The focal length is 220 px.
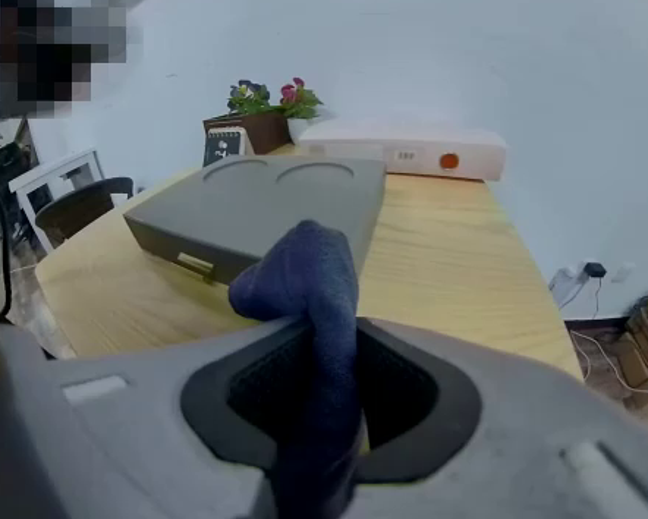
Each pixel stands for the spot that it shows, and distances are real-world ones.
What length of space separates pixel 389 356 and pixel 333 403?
0.147ft

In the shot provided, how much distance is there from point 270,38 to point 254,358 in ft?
2.203

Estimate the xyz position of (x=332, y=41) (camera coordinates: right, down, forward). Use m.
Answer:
(0.011, -0.497, 0.357)

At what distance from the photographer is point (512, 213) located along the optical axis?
48.8 centimetres

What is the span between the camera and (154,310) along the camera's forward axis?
162 millimetres

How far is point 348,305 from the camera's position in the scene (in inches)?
3.97

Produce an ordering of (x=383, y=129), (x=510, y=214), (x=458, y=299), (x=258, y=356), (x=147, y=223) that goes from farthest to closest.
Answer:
(x=510, y=214), (x=383, y=129), (x=147, y=223), (x=458, y=299), (x=258, y=356)

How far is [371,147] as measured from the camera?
290 mm

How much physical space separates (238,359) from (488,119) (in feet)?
2.009

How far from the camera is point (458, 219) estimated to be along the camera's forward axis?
0.220 m

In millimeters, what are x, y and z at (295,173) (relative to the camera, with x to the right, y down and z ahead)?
(-32, -92, 226)

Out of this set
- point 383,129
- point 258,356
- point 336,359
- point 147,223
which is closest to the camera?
point 258,356

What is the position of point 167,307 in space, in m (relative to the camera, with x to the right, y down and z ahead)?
(-0.125, 0.043, 0.163)

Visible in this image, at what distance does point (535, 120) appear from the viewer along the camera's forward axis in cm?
32.0

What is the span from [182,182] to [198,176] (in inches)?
0.84

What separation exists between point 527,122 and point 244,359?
2.164 ft

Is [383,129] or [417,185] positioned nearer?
[417,185]

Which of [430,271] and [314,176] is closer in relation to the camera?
[430,271]

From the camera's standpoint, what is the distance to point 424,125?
33.0cm

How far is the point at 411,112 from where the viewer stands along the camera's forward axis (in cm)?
41.7

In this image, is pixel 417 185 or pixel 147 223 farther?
pixel 417 185

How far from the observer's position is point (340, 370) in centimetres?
10.3

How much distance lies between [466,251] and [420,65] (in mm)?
451
